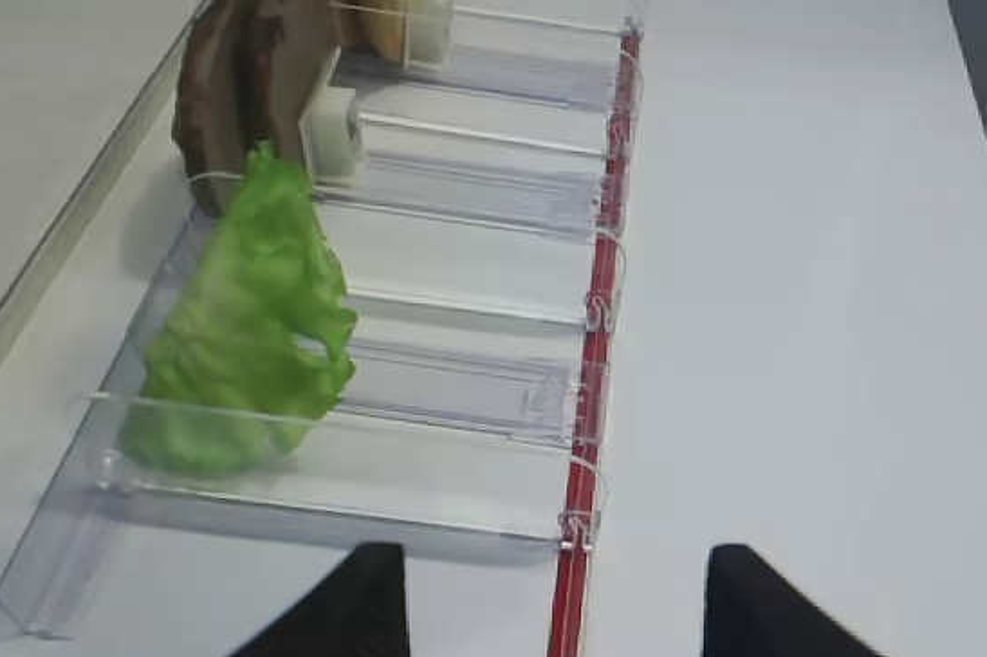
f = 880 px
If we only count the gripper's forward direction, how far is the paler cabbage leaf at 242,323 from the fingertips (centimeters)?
17.9

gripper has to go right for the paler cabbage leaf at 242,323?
No

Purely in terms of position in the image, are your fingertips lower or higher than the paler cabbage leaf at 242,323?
Lower

